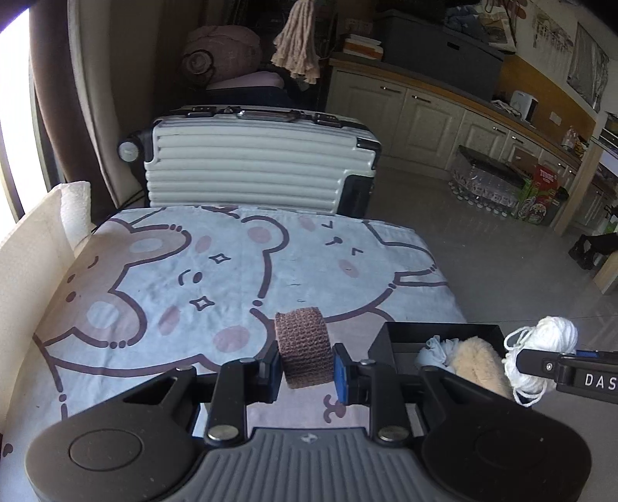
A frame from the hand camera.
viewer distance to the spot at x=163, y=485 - 1.6 inches
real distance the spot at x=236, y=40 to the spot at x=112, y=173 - 19.5 inches
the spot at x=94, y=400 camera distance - 10.6 inches
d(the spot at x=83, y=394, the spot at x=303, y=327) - 13.5 inches
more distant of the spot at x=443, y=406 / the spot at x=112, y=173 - The spot at x=112, y=173
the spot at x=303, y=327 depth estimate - 5.4 inches
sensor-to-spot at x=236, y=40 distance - 22.4 inches
